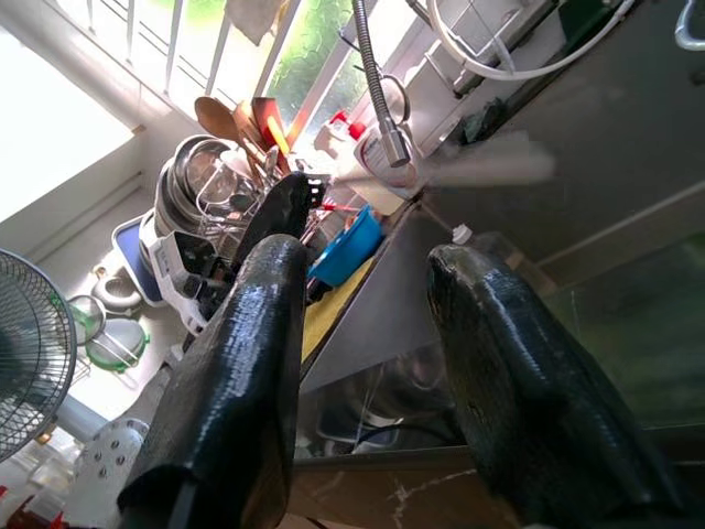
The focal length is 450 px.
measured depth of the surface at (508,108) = 23.2 inches
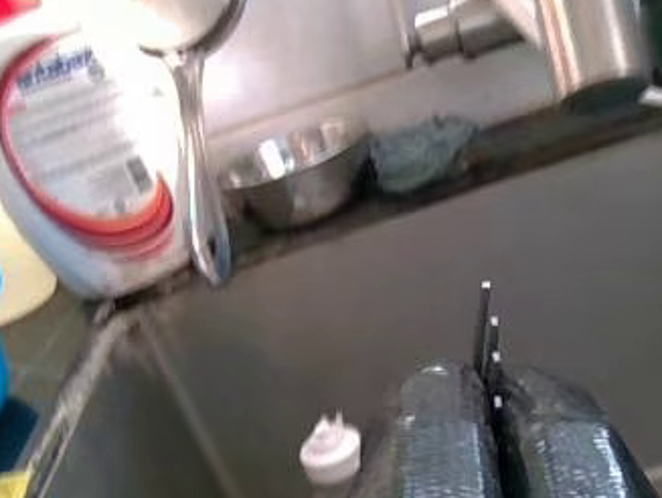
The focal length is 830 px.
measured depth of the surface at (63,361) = 15.0 inches
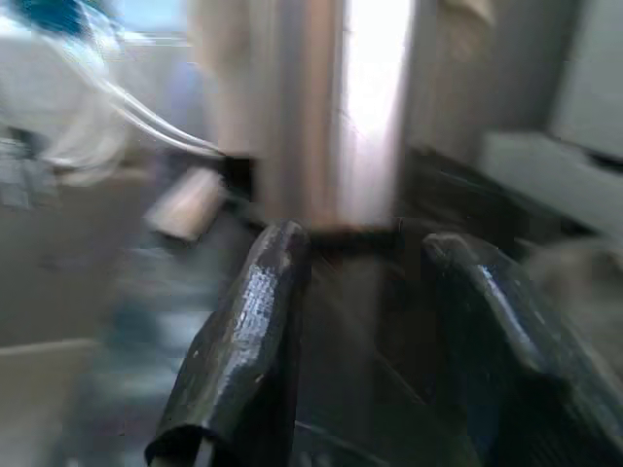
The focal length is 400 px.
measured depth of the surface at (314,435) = 6.0 inches
